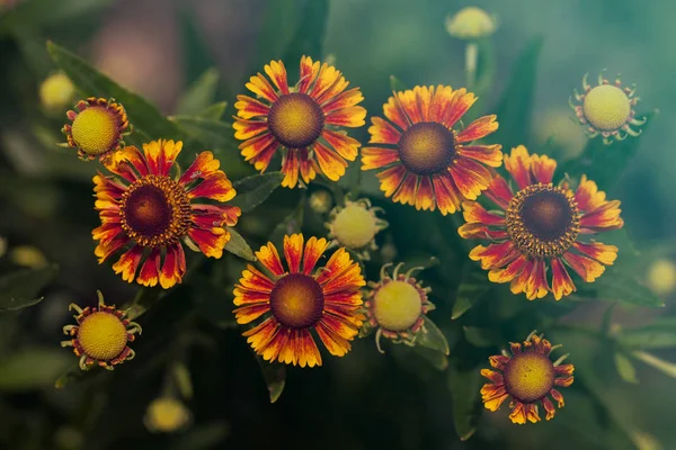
(1) For a two-finger grasp, how wide is the flower at [541, 228]? Report lengths in millimeters. Just the number.
Solution: 52
(2) How far should the jaws open to grab the round flower disc at [295, 119]? Report lengths in millimeters. Just the number.
Solution: 18
(3) I'm curious how wide the dark brown flower center at [543, 221] is. Report lengths in millimeters. Just the number.
Solution: 24
(4) distance from camera to the narrow green leaf at [114, 90]? Report lengths in millimeters. Just the number.
Solution: 392
